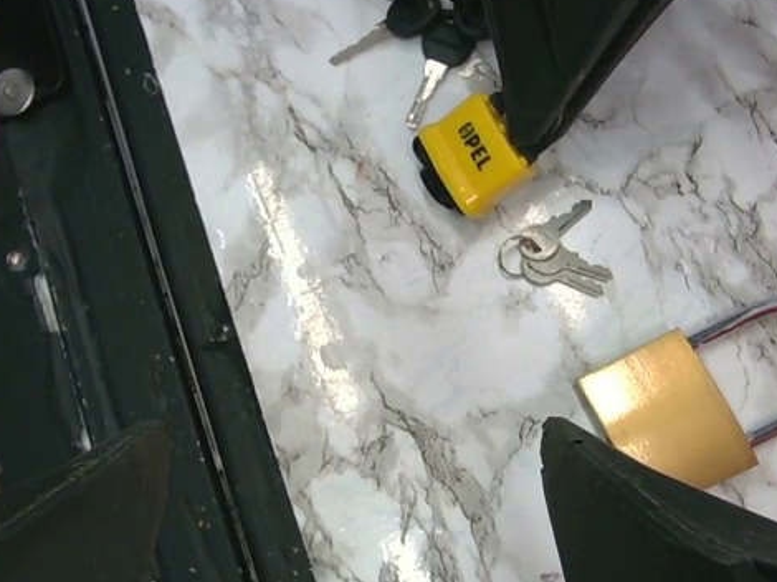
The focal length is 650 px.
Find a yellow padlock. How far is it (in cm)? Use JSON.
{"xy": [658, 404], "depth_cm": 27.9}
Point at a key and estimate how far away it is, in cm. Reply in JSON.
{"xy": [415, 10], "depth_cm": 32.8}
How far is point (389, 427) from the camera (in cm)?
32.0
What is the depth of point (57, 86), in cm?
37.6
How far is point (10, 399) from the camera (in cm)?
36.7
